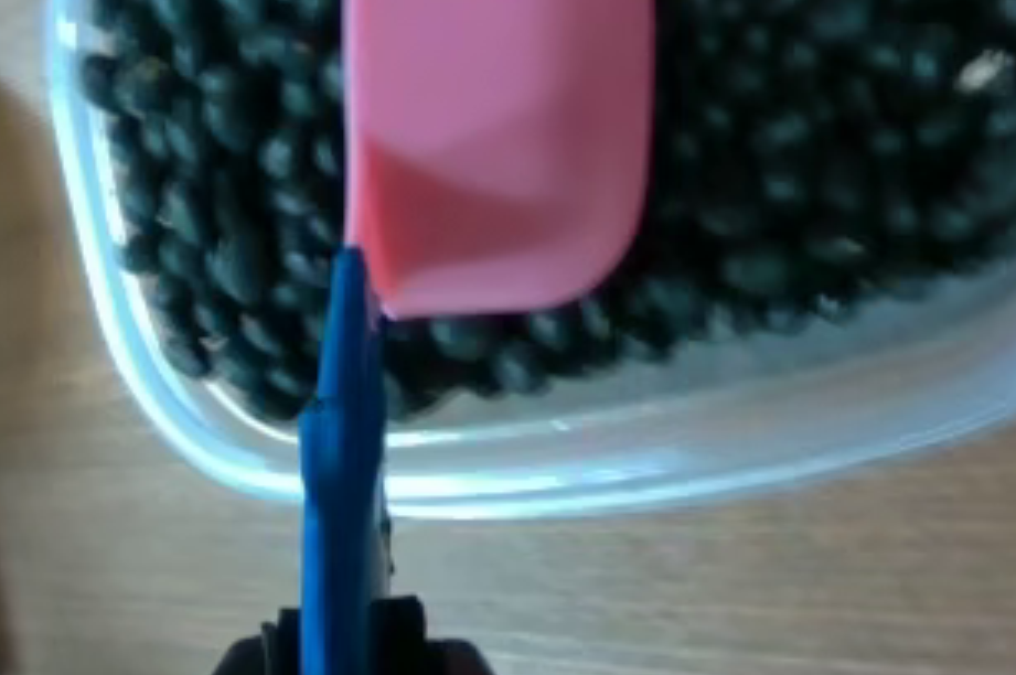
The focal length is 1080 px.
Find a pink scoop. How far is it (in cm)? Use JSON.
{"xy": [498, 21], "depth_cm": 13.1}
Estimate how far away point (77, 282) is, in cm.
30.3
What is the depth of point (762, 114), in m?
0.158
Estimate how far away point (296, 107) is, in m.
0.167
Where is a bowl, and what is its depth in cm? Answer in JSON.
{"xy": [772, 411], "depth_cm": 13.1}
